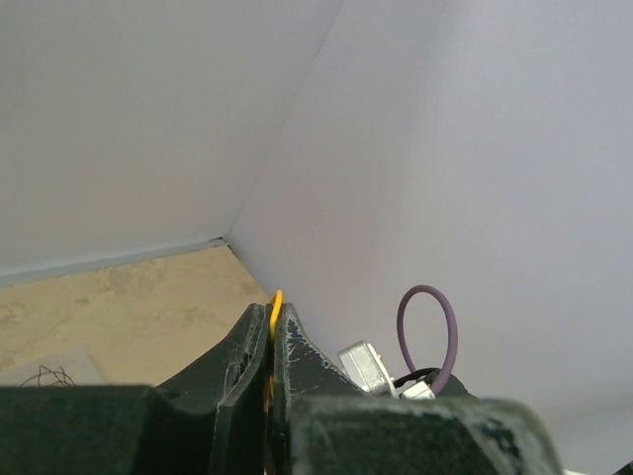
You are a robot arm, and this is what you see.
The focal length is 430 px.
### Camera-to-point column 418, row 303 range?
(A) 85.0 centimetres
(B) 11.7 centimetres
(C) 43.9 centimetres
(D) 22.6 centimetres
A

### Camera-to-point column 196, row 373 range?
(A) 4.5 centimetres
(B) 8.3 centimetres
B

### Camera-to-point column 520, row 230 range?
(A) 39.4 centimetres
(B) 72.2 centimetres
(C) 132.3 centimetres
B

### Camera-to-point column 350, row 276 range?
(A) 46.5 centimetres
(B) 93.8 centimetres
B

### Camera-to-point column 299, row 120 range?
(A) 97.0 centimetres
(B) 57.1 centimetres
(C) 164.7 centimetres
A

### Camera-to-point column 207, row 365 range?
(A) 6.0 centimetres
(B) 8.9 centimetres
B

